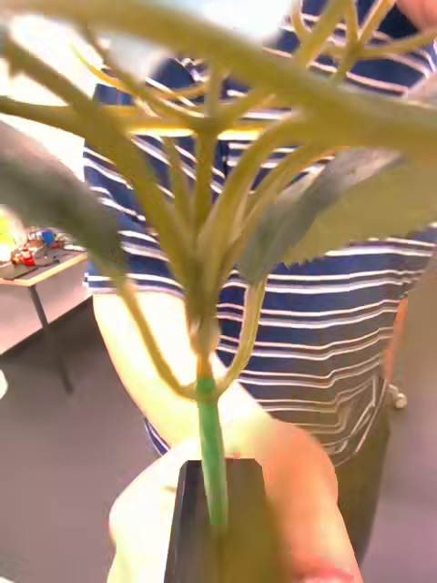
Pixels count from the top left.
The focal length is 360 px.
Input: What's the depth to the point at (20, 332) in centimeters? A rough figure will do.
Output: 257
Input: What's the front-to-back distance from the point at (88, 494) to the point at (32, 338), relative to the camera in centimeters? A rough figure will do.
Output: 122
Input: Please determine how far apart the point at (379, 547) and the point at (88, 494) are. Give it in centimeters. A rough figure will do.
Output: 108
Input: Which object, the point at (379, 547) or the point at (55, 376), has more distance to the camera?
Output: point at (55, 376)
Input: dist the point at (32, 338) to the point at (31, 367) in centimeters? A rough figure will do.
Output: 41
